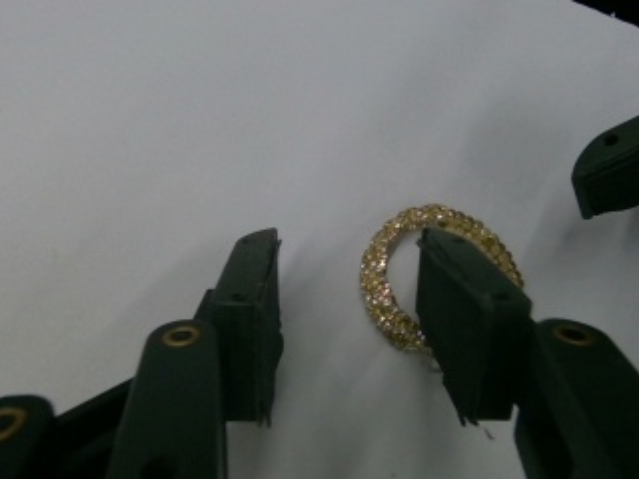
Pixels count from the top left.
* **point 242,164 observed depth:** 5.4 inches
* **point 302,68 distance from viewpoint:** 6.3 inches
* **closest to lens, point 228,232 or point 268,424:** Point 268,424
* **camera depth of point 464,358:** 3.0 inches
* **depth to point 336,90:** 6.2 inches
